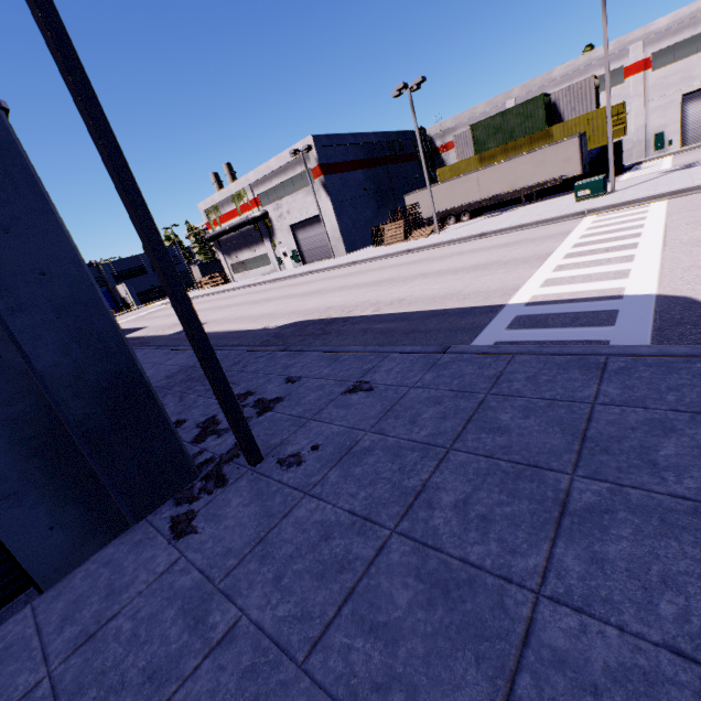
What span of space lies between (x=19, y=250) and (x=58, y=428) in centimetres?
204

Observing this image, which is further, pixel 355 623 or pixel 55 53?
pixel 55 53

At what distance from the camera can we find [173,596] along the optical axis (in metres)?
3.39

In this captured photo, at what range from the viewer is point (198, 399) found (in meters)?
8.39

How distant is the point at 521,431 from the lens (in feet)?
13.4

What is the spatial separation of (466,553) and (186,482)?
3.97 meters

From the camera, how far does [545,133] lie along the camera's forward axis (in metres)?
30.7

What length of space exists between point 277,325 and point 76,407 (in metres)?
10.9

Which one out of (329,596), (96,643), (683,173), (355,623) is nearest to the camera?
(355,623)

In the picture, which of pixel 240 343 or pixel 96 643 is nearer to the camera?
pixel 96 643

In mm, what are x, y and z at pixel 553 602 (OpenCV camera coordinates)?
(1390, 1722, 2423)

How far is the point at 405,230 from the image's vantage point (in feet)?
98.5

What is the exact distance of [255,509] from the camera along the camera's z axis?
419 centimetres

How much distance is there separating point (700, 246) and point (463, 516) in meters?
10.1

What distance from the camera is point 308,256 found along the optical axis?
3948 cm

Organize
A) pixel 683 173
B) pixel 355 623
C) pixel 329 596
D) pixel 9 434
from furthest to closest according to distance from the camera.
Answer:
pixel 683 173 → pixel 9 434 → pixel 329 596 → pixel 355 623

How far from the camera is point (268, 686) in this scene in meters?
2.47

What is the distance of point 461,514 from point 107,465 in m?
4.18

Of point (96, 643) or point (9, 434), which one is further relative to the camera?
point (9, 434)

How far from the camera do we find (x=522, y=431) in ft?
13.4

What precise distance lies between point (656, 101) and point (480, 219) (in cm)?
2321

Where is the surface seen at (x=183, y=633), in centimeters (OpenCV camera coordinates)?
(-143, 241, 302)

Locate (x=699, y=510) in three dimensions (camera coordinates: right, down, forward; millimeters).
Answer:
(2650, 1218, 2693)
